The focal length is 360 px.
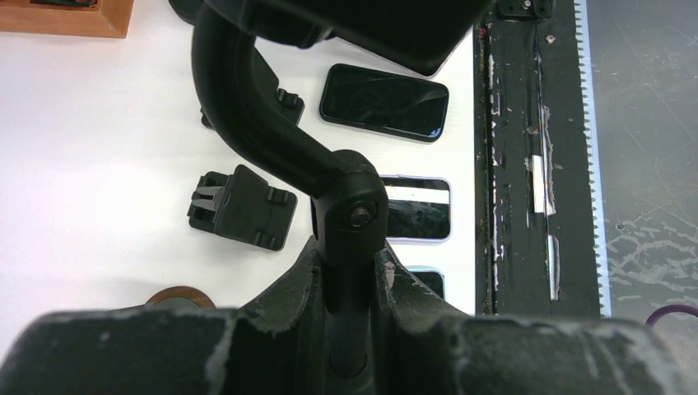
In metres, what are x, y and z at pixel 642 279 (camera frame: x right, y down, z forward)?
(0.321, 0.090, 0.393)

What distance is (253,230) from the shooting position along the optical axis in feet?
1.241

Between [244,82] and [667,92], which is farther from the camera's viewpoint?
[667,92]

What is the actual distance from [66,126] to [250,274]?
0.997 feet

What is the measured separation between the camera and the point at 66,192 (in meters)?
0.426

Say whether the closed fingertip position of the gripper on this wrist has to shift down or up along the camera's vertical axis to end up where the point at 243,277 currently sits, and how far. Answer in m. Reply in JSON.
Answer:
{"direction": "down", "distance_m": 0.071}

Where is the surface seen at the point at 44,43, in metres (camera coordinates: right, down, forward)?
(-0.408, -0.205, 0.465)

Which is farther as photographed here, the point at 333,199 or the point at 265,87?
the point at 265,87

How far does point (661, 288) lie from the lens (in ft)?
1.282

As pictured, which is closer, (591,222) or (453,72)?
(591,222)

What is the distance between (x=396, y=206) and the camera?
0.407 metres

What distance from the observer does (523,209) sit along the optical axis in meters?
0.412

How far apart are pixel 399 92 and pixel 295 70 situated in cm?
13.5

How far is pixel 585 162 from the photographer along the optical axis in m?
0.420

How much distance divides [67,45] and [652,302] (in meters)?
0.777

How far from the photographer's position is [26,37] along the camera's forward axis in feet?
1.531

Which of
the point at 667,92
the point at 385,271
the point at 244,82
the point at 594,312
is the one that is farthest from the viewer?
the point at 667,92

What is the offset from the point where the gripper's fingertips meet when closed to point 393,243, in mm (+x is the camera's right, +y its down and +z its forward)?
(47, 32, 256)

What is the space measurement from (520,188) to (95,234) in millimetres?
504

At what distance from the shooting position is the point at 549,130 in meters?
0.429

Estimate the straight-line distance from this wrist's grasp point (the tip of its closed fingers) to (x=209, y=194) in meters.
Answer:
0.263

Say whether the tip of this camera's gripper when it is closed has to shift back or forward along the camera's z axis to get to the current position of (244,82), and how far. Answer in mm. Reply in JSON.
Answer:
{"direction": "back", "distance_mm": 75}

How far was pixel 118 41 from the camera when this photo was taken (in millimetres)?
464

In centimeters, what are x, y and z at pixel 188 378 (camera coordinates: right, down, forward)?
(-1.4, 1.6, 3.1)

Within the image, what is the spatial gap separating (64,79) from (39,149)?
0.315 ft

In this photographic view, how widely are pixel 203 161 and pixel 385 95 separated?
0.235 metres

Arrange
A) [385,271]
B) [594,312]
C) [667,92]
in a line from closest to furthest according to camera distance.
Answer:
[385,271]
[594,312]
[667,92]
